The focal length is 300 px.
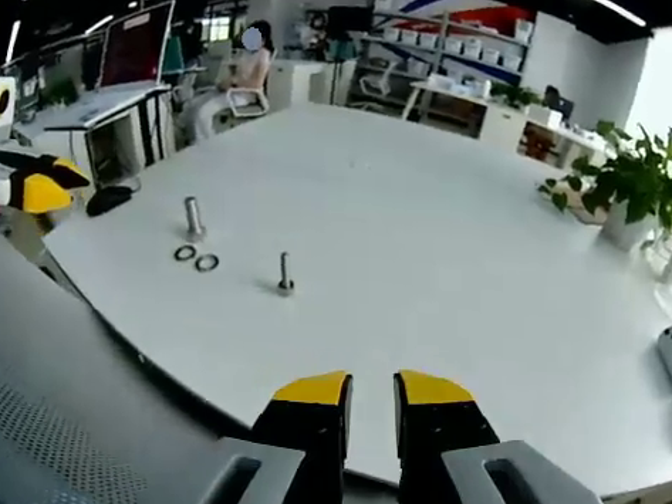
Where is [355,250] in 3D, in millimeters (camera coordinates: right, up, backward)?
(29, 2, -437)

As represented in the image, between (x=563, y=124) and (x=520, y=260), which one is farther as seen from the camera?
(x=563, y=124)

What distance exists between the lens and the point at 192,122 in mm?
2018

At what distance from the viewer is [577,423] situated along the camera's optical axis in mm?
212

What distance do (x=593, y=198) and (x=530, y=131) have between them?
342.6 cm

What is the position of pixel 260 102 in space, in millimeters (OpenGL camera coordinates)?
(-663, 1250, -2253)

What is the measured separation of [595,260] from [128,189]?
1.001m

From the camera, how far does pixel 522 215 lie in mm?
575

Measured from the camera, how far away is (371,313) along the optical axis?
0.346m

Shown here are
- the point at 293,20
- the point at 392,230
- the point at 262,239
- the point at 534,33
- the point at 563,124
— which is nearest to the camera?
the point at 262,239

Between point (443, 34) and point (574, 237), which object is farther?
point (443, 34)

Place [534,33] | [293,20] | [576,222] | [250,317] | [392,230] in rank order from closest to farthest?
1. [250,317]
2. [392,230]
3. [576,222]
4. [534,33]
5. [293,20]

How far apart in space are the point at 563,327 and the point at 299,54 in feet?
16.793

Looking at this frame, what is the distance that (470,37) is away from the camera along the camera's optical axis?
392.7 centimetres

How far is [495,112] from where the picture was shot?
2.406 meters

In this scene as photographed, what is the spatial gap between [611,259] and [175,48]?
2457 mm

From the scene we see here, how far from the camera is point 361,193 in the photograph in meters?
0.573

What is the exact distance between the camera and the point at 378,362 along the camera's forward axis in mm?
294

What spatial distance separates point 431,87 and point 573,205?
2691 millimetres

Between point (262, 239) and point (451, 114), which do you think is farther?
point (451, 114)

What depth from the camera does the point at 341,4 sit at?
444.5 cm

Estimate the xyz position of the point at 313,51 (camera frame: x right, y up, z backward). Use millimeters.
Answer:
(-430, 3142, -3939)

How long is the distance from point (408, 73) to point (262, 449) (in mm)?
5848
